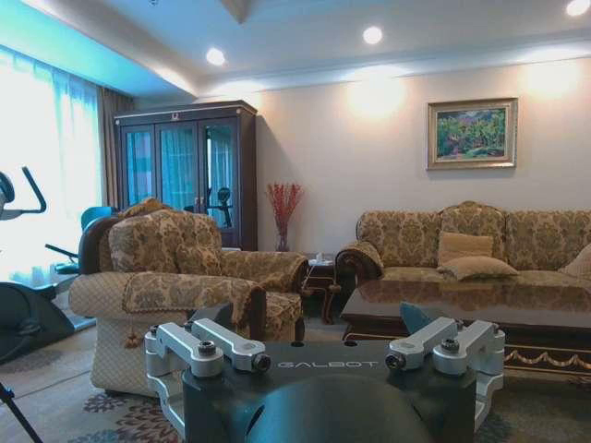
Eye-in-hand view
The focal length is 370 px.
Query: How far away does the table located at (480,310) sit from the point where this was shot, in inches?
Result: Roughly 65.1 in.
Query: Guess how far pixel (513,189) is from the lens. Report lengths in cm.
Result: Roughly 332.0 cm.
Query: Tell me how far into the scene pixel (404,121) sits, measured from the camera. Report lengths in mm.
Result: Roughly 3561 mm.
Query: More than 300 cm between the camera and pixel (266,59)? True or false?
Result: True.
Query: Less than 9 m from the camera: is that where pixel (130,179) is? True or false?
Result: True.
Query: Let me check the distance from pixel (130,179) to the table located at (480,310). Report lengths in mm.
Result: Roughly 3709 mm.
